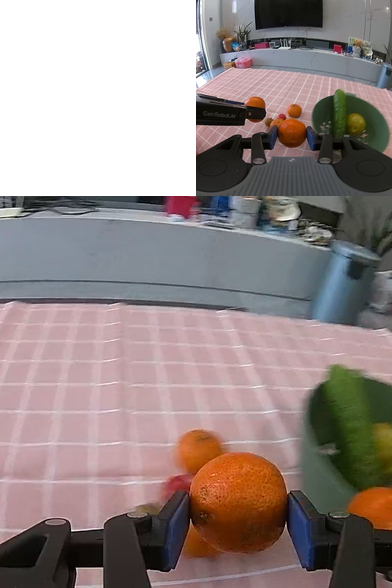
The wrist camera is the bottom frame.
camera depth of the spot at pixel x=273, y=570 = 25.6 centimeters
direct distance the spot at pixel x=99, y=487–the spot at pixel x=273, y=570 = 15.4 centimeters
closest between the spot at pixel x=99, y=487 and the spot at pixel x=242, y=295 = The spot at pixel x=99, y=487
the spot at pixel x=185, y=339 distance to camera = 50.8 centimeters
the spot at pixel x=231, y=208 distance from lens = 167.8 centimeters
